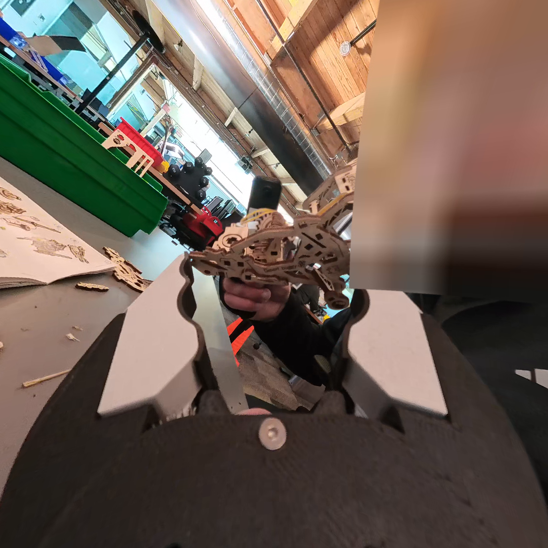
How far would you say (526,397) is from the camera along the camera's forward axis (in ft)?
0.597

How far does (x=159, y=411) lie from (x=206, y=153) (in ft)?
18.109

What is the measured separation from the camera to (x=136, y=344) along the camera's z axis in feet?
0.241

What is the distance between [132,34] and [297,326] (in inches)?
300.16

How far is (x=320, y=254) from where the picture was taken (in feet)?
0.417

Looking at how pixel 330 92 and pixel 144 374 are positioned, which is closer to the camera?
pixel 144 374

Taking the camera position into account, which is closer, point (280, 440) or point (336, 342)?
point (280, 440)

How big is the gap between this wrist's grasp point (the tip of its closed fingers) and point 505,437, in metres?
0.124

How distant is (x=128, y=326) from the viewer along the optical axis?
0.080 metres

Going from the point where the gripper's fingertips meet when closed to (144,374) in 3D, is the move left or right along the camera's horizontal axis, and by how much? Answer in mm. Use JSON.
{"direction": "left", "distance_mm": 37}

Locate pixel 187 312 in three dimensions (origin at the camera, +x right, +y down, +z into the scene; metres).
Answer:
(-0.037, 0.017, 0.099)

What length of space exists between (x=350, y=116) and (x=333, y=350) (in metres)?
3.720

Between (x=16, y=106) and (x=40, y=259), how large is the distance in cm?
26.0

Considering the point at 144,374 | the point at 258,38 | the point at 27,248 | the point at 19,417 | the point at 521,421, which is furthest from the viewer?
the point at 258,38

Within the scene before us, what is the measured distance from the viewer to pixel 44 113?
0.311m

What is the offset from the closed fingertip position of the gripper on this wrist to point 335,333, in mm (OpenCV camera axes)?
(123, 134, 308)

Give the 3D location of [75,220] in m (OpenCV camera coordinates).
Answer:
(-0.282, -0.076, 0.326)

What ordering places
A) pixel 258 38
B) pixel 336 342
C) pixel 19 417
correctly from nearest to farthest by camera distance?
pixel 19 417 → pixel 336 342 → pixel 258 38

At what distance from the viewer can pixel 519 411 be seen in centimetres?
17.9

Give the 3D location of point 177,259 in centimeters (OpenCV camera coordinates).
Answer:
(-5.1, -0.8, 12.1)

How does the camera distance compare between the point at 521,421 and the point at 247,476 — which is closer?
the point at 247,476

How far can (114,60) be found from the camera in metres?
4.845

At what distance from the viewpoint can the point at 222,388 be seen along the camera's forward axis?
0.260 metres

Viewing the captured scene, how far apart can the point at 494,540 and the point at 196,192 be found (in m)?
1.947

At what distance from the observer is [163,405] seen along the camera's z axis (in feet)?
0.200

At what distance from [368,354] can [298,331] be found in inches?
14.36

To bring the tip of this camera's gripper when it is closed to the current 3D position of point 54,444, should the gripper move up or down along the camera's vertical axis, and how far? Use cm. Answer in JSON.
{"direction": "down", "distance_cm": 5.3}
